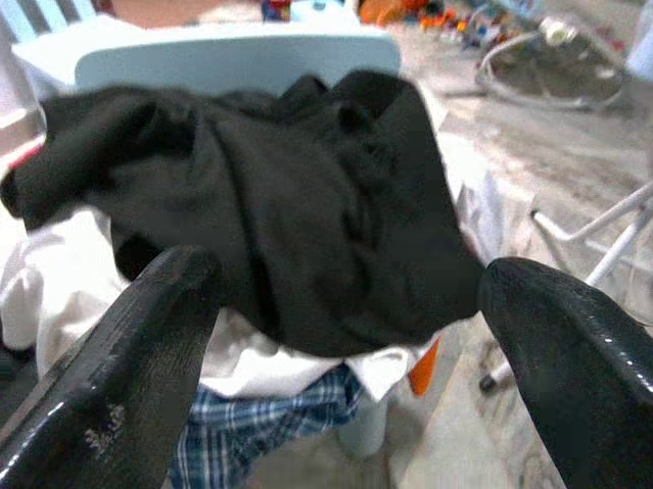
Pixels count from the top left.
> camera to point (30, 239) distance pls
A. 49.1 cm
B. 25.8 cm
B.
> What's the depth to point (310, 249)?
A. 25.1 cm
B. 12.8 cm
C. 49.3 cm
A.
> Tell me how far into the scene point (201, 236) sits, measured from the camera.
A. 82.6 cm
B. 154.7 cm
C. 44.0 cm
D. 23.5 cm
D.
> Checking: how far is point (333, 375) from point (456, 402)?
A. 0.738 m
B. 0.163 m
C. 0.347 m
A.
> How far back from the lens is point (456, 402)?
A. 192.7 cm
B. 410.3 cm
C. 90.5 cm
C.
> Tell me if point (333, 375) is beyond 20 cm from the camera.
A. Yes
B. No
A.
